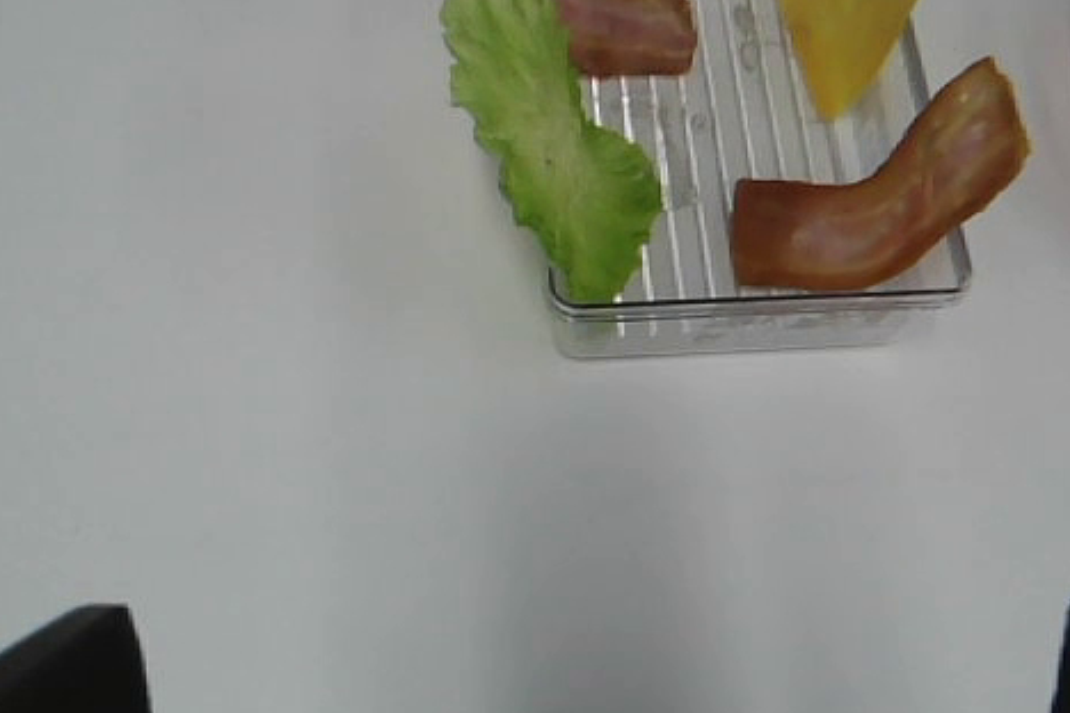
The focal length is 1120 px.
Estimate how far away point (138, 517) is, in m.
0.345
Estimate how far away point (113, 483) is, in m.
0.349
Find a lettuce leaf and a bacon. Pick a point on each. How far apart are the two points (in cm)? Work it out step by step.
Lettuce leaf: at (584, 186), depth: about 38.0 cm
Bacon: at (801, 236), depth: about 39.9 cm
Gap in the image plane: about 7.8 cm
Depth gap = 39.9 - 38.0 = 1.9 cm
Distance = sqrt(gap in the image plane^2 + depth gap^2) = sqrt(7.8^2 + 1.9^2) = 8.0 cm
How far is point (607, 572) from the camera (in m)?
0.353
